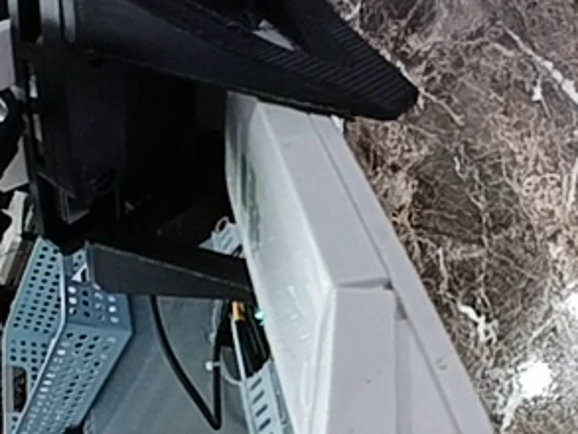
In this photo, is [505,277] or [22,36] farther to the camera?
[505,277]

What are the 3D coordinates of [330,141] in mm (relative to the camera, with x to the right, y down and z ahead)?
(8, -15, 135)

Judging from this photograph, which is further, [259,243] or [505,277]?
[505,277]

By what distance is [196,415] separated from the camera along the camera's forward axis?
1.781 feet

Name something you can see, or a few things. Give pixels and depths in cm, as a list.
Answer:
- remote [356,336]: 9.6 cm

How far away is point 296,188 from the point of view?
12.3cm

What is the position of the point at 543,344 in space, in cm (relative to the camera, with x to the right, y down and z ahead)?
(11.4, 5.6, 28.4)

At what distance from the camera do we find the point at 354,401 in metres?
0.089

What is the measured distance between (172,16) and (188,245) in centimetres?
7.3

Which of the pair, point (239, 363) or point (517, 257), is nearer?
point (517, 257)

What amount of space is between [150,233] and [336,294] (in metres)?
0.106

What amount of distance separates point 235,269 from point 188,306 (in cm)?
42.7

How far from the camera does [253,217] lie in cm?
16.0

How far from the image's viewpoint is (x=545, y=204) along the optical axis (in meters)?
0.301

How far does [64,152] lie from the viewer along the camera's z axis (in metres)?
0.179

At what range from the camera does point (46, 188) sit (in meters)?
0.198

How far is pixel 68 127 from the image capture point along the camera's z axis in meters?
0.173

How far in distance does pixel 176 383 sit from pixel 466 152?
1.152 feet
